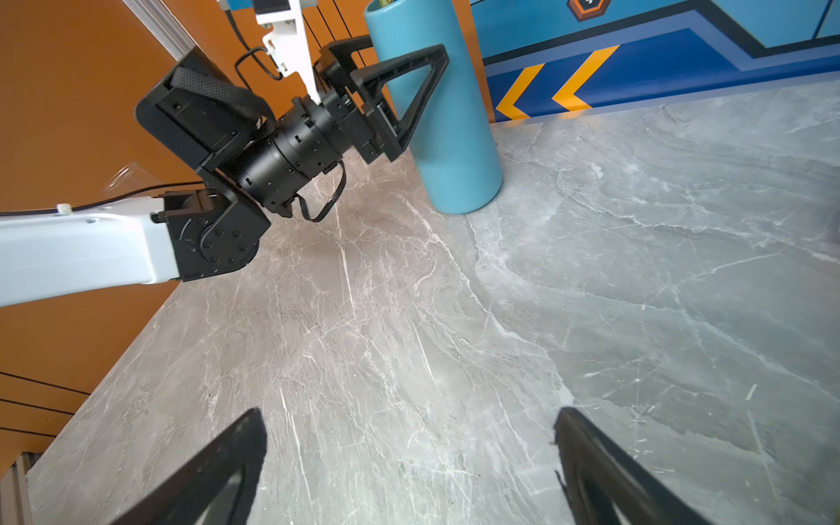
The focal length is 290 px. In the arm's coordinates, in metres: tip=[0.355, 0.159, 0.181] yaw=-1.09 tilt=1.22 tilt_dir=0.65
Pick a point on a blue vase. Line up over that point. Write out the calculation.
Blue vase: at (453, 145)
Spot straight below the gripper: (506, 479)
Gap right in the picture: about 0.022 m (measured parallel to the ground, though from here the point appears left of the landing spot)
Gap up in the picture: about 0.254 m
Picture right, in the arm's axes = (cos(yaw), sin(yaw)) = (cos(-1.09), sin(-1.09)) = (0.462, -0.887)
Picture up, in the arm's axes = (-sin(yaw), cos(yaw)) = (0.887, 0.462)
Move = gap right * picture right + gap up * picture up = 0.022 * (0.462, -0.887) + 0.254 * (0.887, 0.462) = (0.235, 0.098) m
Goal = tip + move = (0.355, 0.159) + (0.235, 0.098) = (0.590, 0.257) m
Length of the move = sqrt(0.235^2 + 0.098^2) = 0.255 m
Lined up before the move (within 0.02 m)? 0.255 >= 0.02, so no
